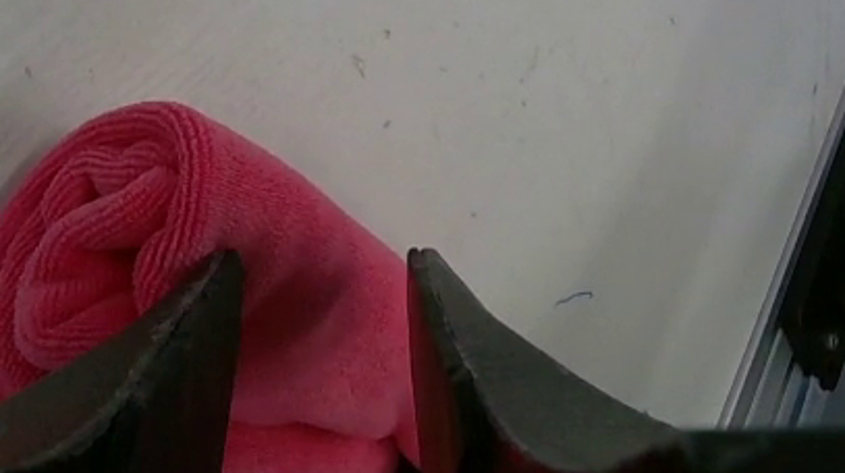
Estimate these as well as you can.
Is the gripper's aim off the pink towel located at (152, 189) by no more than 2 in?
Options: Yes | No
Yes
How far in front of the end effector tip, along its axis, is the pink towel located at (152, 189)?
0.5 cm
